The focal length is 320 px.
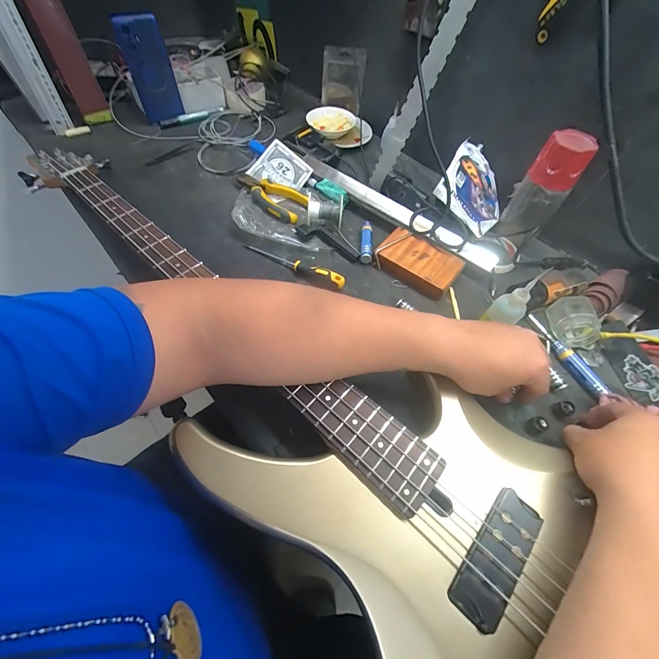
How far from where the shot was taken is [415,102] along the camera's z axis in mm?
512

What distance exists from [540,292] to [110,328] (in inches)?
20.28

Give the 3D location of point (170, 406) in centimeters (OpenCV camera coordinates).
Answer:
(-17.2, 8.3, 34.3)

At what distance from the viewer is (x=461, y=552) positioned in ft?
0.892

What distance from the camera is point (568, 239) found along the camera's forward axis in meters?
0.547

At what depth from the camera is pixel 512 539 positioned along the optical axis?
0.273 m

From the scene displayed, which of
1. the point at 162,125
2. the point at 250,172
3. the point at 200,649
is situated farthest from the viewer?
the point at 162,125

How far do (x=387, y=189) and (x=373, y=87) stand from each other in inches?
10.82

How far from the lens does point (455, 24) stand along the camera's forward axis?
452 millimetres

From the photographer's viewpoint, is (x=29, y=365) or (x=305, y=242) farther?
(x=305, y=242)

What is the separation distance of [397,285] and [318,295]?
8.07 inches

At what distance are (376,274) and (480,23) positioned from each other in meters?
0.396

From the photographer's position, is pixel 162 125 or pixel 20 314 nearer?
pixel 20 314

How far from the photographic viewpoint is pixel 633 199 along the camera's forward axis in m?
0.445

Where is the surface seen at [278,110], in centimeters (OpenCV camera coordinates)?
(-11.5, -50.0, 72.5)

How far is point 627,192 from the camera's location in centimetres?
44.7

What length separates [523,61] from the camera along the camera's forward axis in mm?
455

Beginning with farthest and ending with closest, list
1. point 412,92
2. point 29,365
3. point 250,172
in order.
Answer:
point 250,172
point 412,92
point 29,365

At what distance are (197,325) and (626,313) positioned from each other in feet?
1.854

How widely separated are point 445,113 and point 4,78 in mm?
858

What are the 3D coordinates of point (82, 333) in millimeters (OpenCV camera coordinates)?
(-171, 3, 220)

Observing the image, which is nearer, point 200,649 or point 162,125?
point 200,649

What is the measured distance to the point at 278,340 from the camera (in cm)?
27.9
